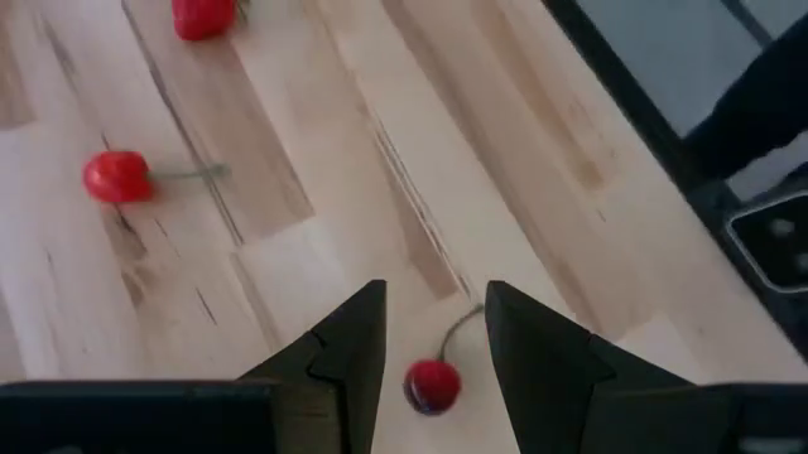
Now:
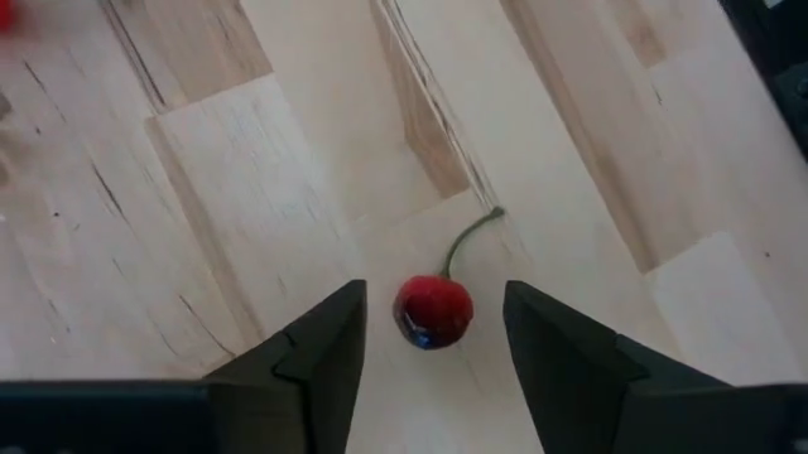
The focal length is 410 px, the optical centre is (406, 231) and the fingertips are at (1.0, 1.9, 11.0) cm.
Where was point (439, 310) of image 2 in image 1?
[436, 384]
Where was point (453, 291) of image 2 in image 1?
[447, 371]
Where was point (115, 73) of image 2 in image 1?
[211, 222]
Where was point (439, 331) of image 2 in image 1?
[437, 400]
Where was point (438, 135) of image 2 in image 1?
[433, 254]
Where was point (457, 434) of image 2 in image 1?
out of view
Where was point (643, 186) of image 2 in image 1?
[592, 281]
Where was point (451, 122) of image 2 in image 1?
[443, 245]
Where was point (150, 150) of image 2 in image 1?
[233, 276]
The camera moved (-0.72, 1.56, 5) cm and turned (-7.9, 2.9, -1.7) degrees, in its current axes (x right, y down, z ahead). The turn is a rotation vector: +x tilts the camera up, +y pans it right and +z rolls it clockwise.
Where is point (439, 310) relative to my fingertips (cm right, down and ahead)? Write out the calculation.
Same point in image 1: (436, 384)
Lens distortion: small
Corrected for the turn = (436, 384) rotated by (7.9, -2.9, 1.7) degrees = (411, 323)
Shift in x = 411 − 439 = -28 px
Pixels from centre = 411 − 406 = 5 px
Depth = (focal length × move right − pixels from centre × move ahead) ÷ shift = (410 × (-0.72) − 5 × 5) ÷ (-28) = (-295.2 − 25) ÷ (-28) = -320.2 ÷ (-28) = 11.4 cm
Right of the camera = (x − centre x) × depth ÷ focal length = (439 − 406) × 11.4 ÷ 410 = 0.9 cm
Down from the camera = (y − centre y) × depth ÷ focal length = (310 − 231) × 11.4 ÷ 410 = 2.2 cm
Offset = (right, down, depth) − fingertips = (0.9, 2.2, 11.4) − (1.0, 1.9, 11.0) = (-0.1, 0.3, 0.4) cm
Would the fingertips close on that exact spot? yes
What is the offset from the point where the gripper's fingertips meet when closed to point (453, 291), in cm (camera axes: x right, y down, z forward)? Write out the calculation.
Same point in image 1: (447, 371)
Lens distortion: small
Corrected for the turn = (447, 371) rotated by (7.9, -2.9, 1.7) degrees = (422, 311)
Shift in x = 422 − 453 = -31 px
Pixels from centre = 422 − 406 = 16 px
Depth = (focal length × move right − pixels from centre × move ahead) ÷ shift = (410 × (-0.72) − 16 × 5) ÷ (-31) = (-295.2 − 80) ÷ (-31) = -375.2 ÷ (-31) = 12.1 cm
Right of the camera = (x − centre x) × depth ÷ focal length = (453 − 406) × 12.1 ÷ 410 = 1.4 cm
Down from the camera = (y − centre y) × depth ÷ focal length = (291 − 231) × 12.1 ÷ 410 = 1.8 cm
Offset = (right, down, depth) − fingertips = (1.4, 1.8, 12.1) − (1.0, 1.9, 11.0) = (0.4, -0.1, 1.1) cm
Would the fingertips close on that exact spot? maybe
